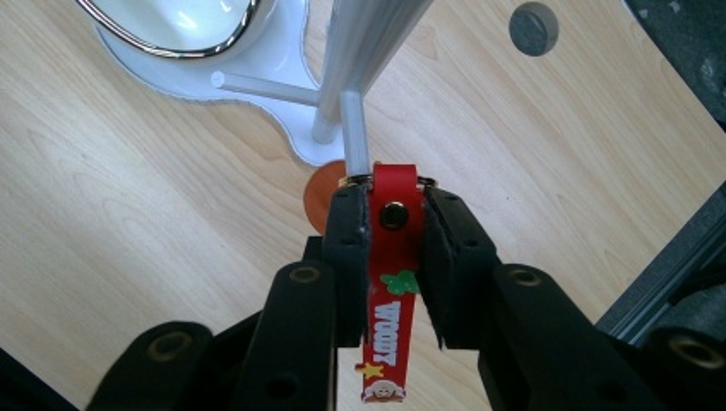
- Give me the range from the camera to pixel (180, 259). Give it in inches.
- approximately 12.2 inches
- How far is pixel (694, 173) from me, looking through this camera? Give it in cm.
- approximately 37.3 centimeters
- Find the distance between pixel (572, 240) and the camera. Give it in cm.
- approximately 36.1 centimeters
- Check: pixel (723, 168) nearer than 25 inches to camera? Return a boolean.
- true
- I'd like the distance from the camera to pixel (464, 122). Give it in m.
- approximately 0.339 meters
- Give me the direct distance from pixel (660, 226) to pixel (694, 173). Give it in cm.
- approximately 6.4 centimeters
